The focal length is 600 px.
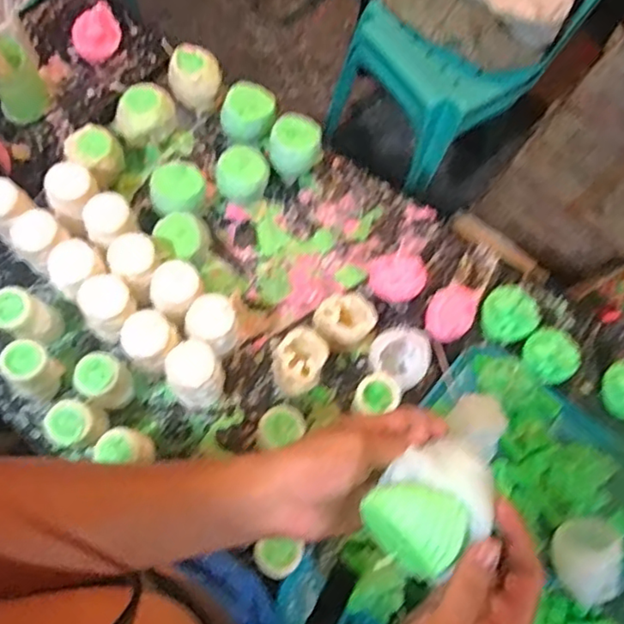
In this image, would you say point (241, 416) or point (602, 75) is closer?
point (241, 416)

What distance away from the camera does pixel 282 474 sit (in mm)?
415

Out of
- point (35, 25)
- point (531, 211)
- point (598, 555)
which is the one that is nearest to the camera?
point (598, 555)

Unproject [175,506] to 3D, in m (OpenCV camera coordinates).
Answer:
(-0.093, 0.131, 0.407)

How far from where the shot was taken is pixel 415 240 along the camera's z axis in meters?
0.868

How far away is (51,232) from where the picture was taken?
736mm

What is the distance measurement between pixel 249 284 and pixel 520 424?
0.404 meters

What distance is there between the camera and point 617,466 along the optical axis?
0.775 metres

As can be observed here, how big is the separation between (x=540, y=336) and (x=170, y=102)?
23.55 inches

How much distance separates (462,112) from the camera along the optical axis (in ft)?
4.276

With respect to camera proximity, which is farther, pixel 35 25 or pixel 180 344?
pixel 35 25

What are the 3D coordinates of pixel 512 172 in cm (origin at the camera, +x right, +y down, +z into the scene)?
(47.7, -33.3, 143.6)

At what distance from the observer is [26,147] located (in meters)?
0.883

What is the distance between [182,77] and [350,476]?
25.77 inches

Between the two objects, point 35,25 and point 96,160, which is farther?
point 35,25

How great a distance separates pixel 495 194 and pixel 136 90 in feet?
3.237

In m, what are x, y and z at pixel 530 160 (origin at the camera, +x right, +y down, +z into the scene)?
(0.502, -0.349, 1.386)

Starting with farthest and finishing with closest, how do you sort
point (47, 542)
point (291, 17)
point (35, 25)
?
1. point (291, 17)
2. point (35, 25)
3. point (47, 542)

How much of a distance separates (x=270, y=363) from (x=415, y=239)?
0.276 m

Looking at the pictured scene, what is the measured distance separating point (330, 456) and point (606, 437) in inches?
21.88

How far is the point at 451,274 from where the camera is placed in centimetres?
85.3

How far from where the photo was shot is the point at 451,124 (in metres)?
1.325

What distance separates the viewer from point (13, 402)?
0.755m
